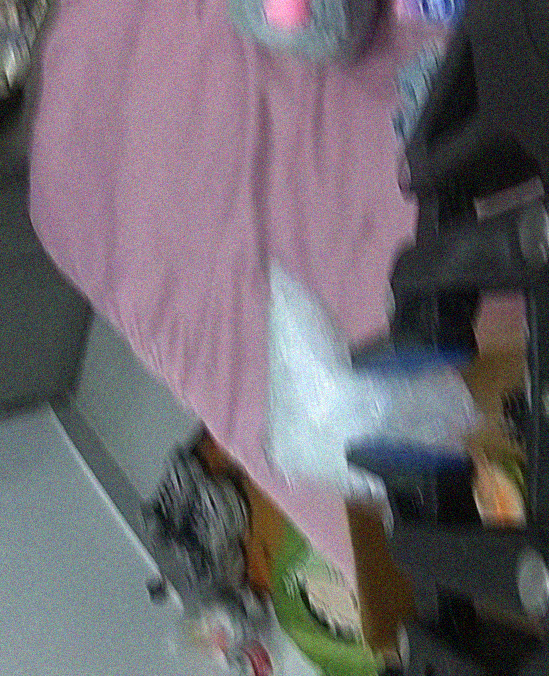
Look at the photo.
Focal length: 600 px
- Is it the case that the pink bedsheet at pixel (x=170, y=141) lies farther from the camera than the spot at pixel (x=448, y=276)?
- Yes.
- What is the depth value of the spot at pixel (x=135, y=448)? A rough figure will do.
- The z-distance from the camera to the spot at pixel (x=135, y=448) is 1455 mm.
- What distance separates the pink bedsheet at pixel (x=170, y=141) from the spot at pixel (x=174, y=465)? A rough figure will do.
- The vector from the pink bedsheet at pixel (x=170, y=141) to the spot at pixel (x=174, y=465) has a length of 880 mm.
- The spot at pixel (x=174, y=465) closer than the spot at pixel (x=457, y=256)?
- No.
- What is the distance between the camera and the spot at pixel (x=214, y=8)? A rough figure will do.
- In camera coordinates, the spot at pixel (x=214, y=8) has a depth of 382 mm.
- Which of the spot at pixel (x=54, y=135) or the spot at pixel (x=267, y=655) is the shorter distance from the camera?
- The nearer to the camera, of the spot at pixel (x=54, y=135) and the spot at pixel (x=267, y=655), is the spot at pixel (x=54, y=135).
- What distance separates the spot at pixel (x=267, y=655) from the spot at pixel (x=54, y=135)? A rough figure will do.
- The 3D distance between the spot at pixel (x=267, y=655) and the spot at pixel (x=54, y=135) comes to 1102 mm.
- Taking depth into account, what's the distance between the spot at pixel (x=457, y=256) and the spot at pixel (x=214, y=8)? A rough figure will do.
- The real-world distance between the spot at pixel (x=457, y=256) and the spot at pixel (x=214, y=8) is approximately 383 mm.
